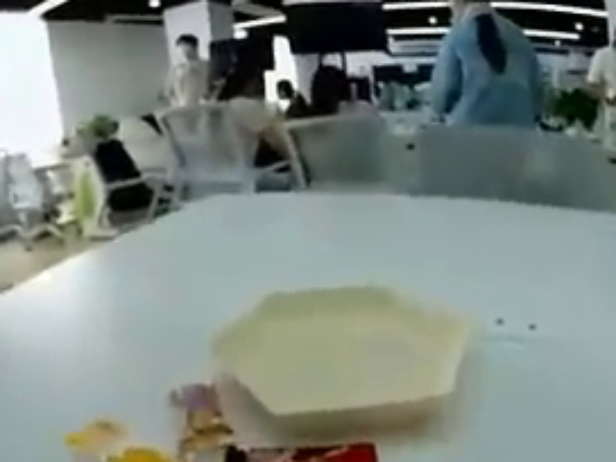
Q: Give the depth of the spot at [62, 125] relative to the camera.
A: 5.001 m
Q: What is the true 3D distance from the spot at [62, 125] to the spot at [3, 456]?
A: 5.581 m
Q: Is the spot at [3, 456] less than 0.17 m from the camera?
A: no
Q: Between the spot at [272, 189] and the spot at [302, 286], which is nearer the lens?
A: the spot at [302, 286]
Q: Say which is nearer to the lens: the spot at [141, 386] or the spot at [152, 311].
A: the spot at [141, 386]
Q: Estimate the distance between the camera and the spot at [159, 327].
A: 0.491 m
